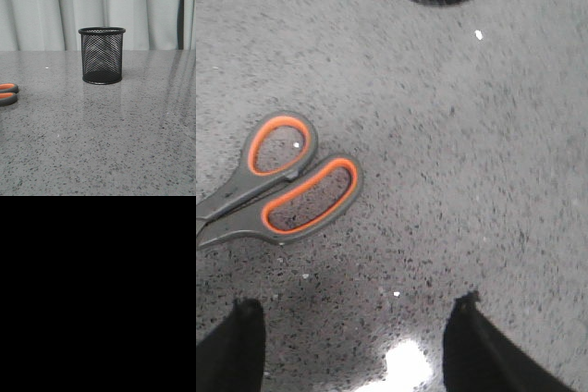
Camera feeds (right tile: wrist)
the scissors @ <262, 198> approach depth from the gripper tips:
16.5cm
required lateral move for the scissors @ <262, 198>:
Left
